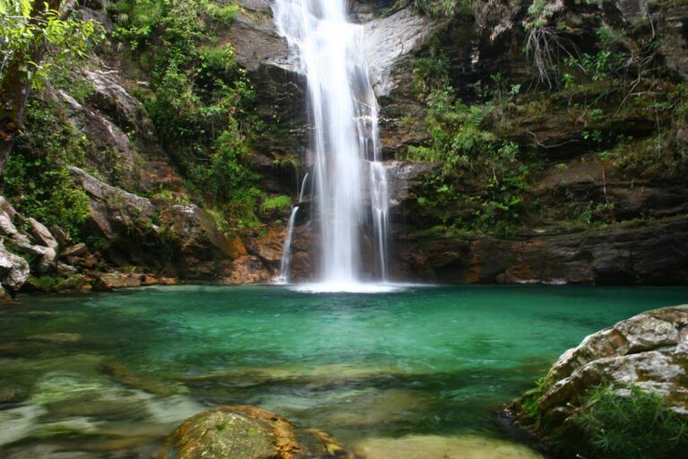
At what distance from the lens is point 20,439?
2707 mm

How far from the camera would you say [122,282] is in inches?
433

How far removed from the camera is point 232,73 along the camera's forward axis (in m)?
16.9

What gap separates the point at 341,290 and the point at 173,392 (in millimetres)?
8227

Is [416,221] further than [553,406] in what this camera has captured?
Yes

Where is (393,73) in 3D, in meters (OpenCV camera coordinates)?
(2.00, -6.30, 17.89)

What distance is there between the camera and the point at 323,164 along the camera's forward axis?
15570 millimetres

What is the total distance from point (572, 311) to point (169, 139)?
13.7 m

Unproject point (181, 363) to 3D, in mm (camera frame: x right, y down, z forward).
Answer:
(-1701, 1401, 4648)

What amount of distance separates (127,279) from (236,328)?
20.1 ft

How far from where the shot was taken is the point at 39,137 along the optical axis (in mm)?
10742

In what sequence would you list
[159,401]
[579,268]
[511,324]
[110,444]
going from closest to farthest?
[110,444] → [159,401] → [511,324] → [579,268]

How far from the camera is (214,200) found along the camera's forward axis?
15.6 m

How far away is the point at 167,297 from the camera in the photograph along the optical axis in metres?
9.58

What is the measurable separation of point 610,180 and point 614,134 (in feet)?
5.76

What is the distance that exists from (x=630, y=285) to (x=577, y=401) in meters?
11.1

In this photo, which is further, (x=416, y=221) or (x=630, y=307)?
(x=416, y=221)

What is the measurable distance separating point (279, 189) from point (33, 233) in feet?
26.6

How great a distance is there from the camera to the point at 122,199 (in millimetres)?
11867

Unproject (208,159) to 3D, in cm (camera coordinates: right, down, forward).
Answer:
(-490, -254, 1603)

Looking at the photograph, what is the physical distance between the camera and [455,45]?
56.6 ft

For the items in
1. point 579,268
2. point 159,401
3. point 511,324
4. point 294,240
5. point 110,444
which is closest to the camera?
point 110,444

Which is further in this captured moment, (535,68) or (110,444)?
(535,68)
